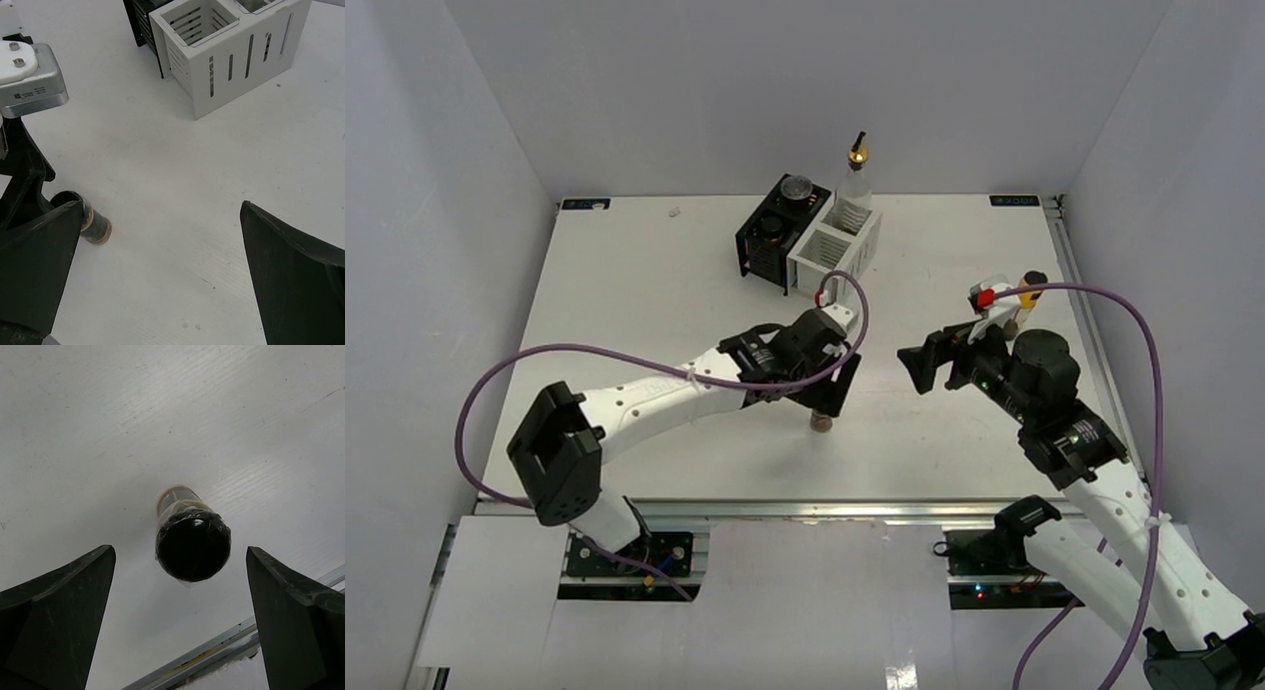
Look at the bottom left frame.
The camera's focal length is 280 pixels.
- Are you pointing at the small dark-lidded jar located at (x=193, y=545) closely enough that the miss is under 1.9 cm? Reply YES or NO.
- YES
